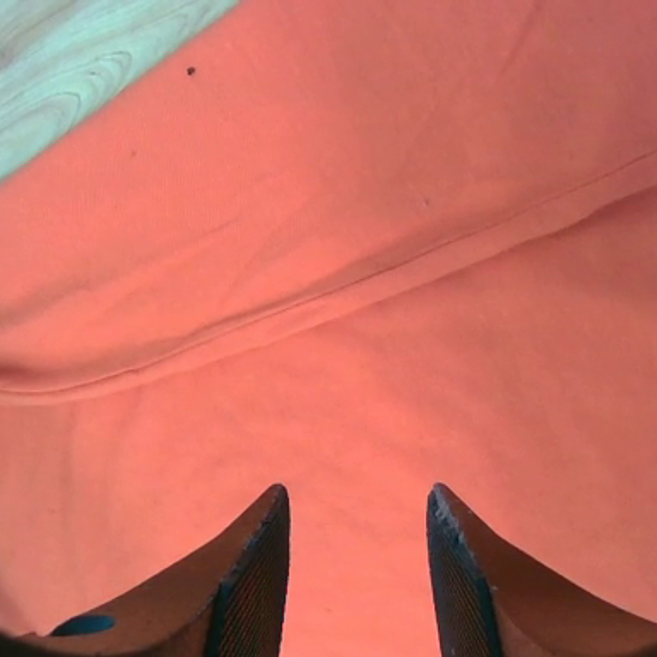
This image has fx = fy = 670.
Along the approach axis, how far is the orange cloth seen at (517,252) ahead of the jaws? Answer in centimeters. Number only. 9.0
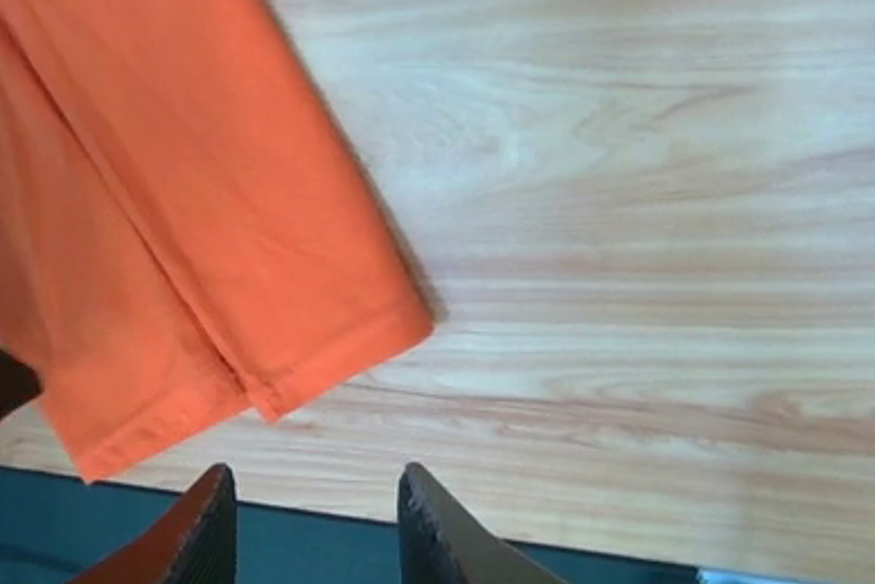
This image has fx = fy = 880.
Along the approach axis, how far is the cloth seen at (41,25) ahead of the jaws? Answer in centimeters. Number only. 26.9
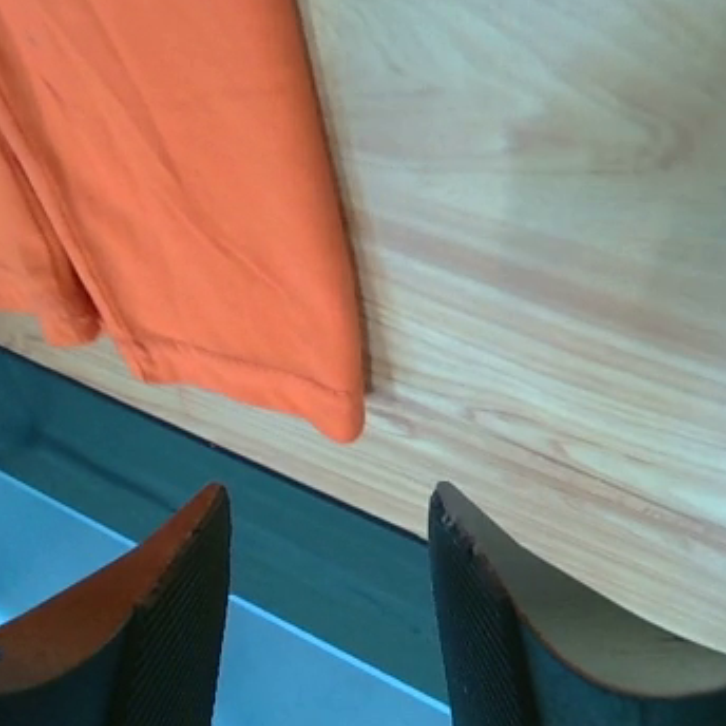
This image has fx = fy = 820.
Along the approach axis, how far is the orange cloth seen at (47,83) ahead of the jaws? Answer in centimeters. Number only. 11.3
